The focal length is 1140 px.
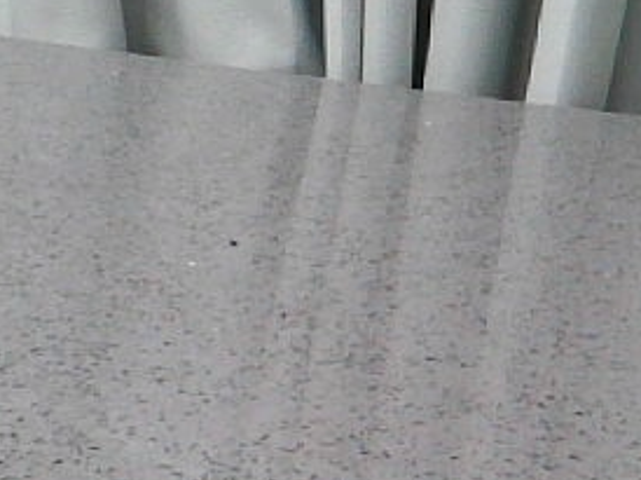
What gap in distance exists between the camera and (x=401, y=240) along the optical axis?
43.5 centimetres

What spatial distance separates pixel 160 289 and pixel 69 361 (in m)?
0.057

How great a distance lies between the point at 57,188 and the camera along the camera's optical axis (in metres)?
0.454

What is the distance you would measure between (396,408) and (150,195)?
0.180m

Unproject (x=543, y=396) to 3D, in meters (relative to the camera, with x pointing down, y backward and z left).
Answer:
(0.045, -0.328, -0.065)

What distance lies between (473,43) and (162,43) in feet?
0.611

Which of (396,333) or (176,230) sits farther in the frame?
(176,230)

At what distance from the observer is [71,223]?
1.380ft

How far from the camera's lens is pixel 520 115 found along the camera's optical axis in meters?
0.621

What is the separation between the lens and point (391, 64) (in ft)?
2.230

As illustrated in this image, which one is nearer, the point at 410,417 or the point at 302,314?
the point at 410,417

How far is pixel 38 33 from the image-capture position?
0.676m

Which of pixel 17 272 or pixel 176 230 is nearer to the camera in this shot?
pixel 17 272

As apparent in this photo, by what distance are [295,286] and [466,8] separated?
33.3cm

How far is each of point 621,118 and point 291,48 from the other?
200mm

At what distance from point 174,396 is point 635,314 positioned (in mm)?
168

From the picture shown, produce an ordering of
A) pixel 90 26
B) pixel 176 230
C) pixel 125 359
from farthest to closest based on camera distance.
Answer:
pixel 90 26 > pixel 176 230 > pixel 125 359

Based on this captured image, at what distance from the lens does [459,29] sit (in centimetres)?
67.4

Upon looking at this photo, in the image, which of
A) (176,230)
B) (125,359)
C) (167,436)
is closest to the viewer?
(167,436)

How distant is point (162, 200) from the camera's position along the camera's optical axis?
453 mm

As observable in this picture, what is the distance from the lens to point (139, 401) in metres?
0.306

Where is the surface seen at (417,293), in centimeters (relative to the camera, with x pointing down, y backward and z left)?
(1.8, -38.9, -3.3)

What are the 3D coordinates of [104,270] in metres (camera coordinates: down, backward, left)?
(0.010, -0.385, 0.072)
